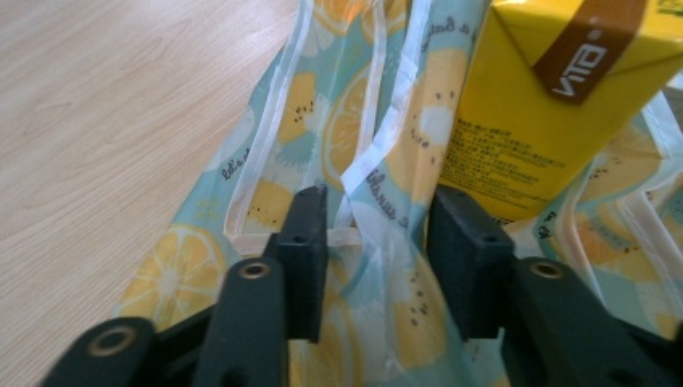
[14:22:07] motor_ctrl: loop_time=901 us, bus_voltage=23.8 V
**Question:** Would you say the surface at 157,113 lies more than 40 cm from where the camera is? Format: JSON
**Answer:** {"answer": false}

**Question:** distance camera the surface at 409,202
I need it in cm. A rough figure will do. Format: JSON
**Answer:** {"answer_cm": 8}

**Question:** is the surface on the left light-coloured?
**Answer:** yes, it's a pale wood-grain surface.

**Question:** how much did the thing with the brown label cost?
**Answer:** can't tell from the photo

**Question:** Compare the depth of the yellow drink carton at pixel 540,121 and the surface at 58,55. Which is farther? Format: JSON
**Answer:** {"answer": "surface at 58,55"}

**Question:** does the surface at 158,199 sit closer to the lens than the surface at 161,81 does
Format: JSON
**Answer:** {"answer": true}

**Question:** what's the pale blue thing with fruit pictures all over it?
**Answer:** it looks like a bag with white trim.

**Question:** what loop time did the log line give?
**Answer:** 901 us

